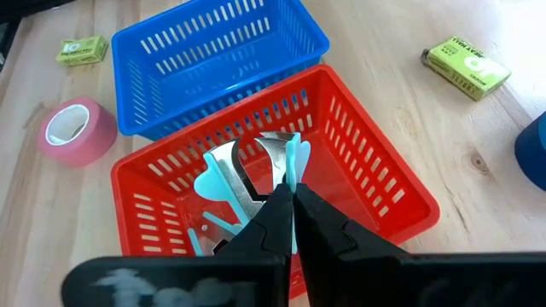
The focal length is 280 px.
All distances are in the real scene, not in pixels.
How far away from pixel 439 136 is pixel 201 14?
0.219 metres

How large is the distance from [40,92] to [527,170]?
1.493ft

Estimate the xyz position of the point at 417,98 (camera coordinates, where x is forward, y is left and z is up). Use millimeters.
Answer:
(219, -116, 43)

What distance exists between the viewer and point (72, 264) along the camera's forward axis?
0.210 m

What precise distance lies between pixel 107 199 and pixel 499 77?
1.048 feet

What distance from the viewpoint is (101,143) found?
248 millimetres

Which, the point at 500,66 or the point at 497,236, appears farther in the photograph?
the point at 500,66

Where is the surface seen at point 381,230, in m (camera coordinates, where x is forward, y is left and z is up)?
(0.170, -0.068, -0.048)

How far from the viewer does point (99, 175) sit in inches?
9.59

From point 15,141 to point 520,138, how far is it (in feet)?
1.444

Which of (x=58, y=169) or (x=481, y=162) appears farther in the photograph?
(x=58, y=169)

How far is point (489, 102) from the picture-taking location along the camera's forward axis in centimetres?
20.6

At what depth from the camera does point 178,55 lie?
0.871ft

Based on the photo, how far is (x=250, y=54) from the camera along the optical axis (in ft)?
0.887

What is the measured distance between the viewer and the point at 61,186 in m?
0.245

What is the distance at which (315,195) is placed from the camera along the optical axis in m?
0.092

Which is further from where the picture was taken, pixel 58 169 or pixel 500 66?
pixel 58 169
